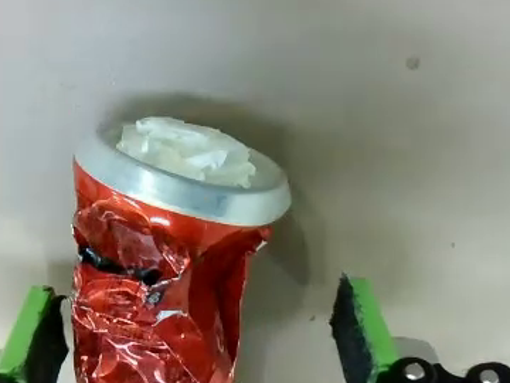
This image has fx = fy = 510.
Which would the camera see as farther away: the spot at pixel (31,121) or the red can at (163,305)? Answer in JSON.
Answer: {"answer": "spot at pixel (31,121)"}
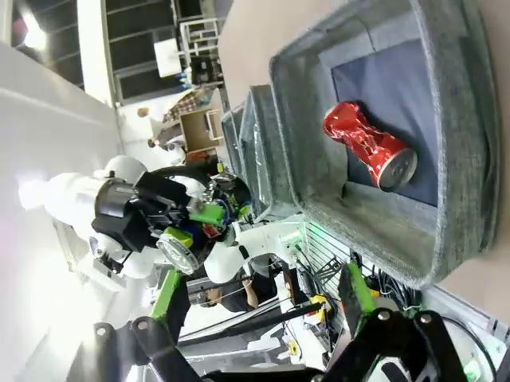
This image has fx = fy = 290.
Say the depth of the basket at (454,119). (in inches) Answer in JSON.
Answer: {"answer_in": 6.3}
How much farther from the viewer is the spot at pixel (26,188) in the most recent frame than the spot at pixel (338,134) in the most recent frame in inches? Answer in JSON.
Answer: {"answer_in": 67.6}
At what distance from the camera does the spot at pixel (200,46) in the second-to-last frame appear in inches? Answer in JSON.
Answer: {"answer_in": 5.3}
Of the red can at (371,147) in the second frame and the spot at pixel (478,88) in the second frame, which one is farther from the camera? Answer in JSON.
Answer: {"answer": "red can at (371,147) in the second frame"}
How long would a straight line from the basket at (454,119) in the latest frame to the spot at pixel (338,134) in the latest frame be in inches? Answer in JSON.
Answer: {"answer_in": 7.1}
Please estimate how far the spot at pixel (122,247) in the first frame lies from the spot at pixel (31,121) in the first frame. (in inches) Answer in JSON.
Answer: {"answer_in": 2.1}
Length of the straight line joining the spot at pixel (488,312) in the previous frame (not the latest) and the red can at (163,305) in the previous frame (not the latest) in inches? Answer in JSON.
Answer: {"answer_in": 5.1}
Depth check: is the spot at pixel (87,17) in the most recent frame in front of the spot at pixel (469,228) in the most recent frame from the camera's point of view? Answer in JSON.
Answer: {"answer": false}
